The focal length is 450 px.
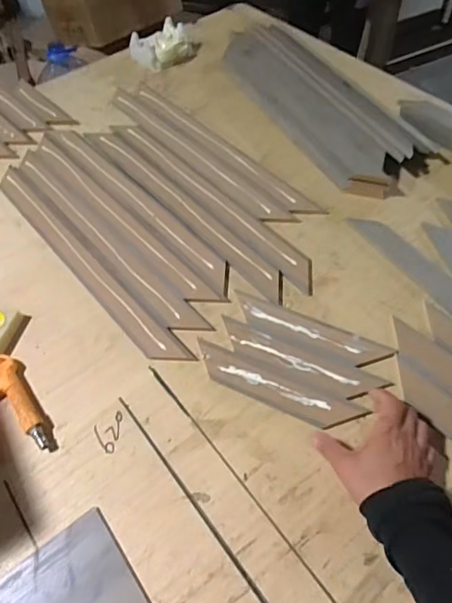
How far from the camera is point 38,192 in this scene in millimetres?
760

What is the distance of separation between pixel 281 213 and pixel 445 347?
0.307 m

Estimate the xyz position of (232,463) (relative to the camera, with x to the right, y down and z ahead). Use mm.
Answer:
(7, 182, 502)

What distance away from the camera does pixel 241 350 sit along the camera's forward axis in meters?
0.572

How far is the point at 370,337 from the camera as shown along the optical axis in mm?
583

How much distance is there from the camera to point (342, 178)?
0.721 meters

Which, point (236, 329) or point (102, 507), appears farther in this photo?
point (236, 329)

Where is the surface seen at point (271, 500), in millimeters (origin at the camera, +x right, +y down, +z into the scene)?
(49, 213, 479)

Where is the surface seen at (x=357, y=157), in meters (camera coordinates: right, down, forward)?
(0.211, -0.231, 0.718)

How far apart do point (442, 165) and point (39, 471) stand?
744mm

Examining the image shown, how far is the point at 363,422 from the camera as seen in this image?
0.519m

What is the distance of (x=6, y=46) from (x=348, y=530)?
7.016 ft

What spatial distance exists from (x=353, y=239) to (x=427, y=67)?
7.388ft

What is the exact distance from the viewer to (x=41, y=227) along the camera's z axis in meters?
0.715

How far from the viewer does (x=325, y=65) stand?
0.880 meters

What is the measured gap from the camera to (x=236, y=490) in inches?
19.15

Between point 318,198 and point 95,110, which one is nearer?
point 318,198

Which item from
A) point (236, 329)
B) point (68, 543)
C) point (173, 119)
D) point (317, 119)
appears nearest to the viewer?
point (68, 543)

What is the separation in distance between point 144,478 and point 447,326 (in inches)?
16.37

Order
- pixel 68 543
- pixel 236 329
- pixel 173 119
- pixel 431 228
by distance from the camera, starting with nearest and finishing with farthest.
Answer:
pixel 68 543, pixel 236 329, pixel 431 228, pixel 173 119

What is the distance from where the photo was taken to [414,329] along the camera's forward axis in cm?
57.4

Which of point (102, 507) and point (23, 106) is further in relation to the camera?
point (23, 106)

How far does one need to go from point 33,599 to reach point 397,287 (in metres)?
0.557
